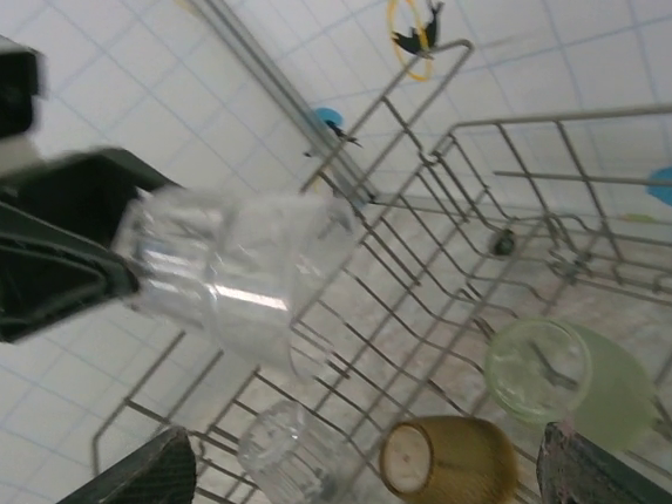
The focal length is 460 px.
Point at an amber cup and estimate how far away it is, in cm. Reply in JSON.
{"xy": [452, 465], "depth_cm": 29.8}
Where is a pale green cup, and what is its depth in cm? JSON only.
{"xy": [564, 375], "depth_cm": 24.3}
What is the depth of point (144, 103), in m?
0.678
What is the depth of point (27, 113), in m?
0.220
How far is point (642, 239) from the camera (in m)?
0.443
